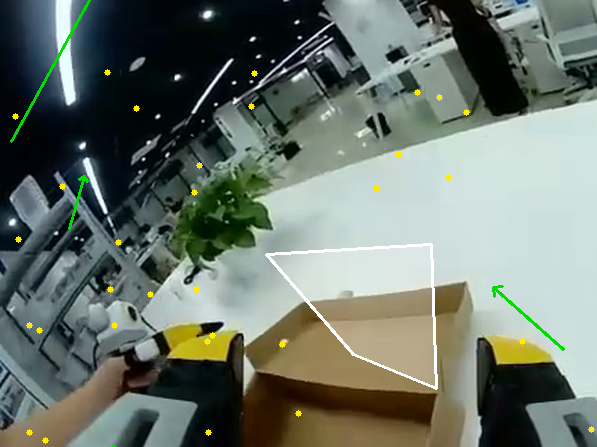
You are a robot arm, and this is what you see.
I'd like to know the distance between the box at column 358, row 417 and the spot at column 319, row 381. 3.4 inches.
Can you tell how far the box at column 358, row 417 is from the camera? 13.0 inches.
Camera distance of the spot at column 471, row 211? 19.1 inches.
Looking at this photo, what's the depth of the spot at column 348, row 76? 204.9 inches.
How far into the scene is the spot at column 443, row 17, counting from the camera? 69.1 inches.
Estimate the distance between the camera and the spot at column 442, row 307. 13.6 inches.
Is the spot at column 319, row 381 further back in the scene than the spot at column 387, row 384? Yep.
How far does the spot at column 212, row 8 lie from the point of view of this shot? 110.0 inches.
